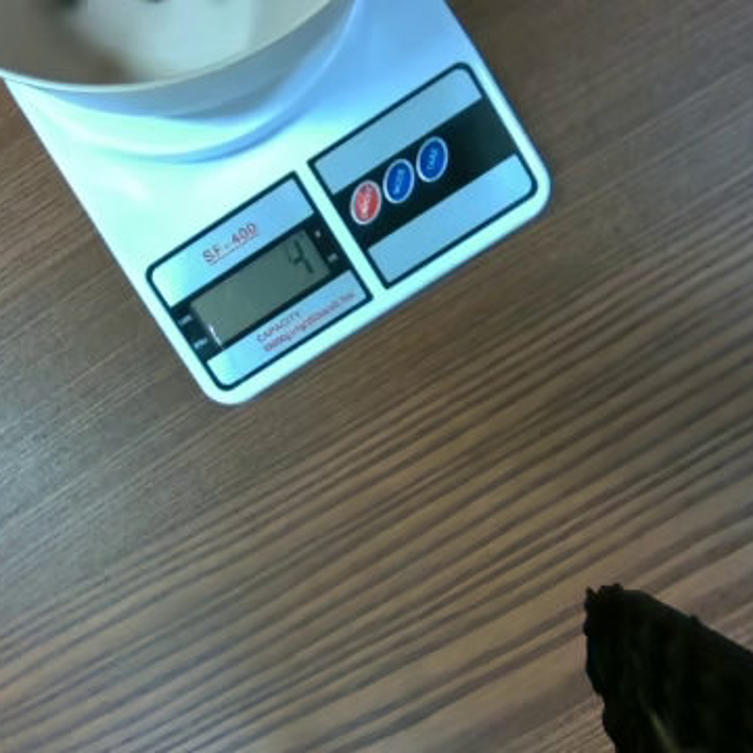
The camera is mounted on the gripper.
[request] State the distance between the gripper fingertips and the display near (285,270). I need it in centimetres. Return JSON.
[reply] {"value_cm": 17.6}
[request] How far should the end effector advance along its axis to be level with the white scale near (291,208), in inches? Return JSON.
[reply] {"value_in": 7.2}
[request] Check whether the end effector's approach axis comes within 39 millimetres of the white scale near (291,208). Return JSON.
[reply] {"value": true}
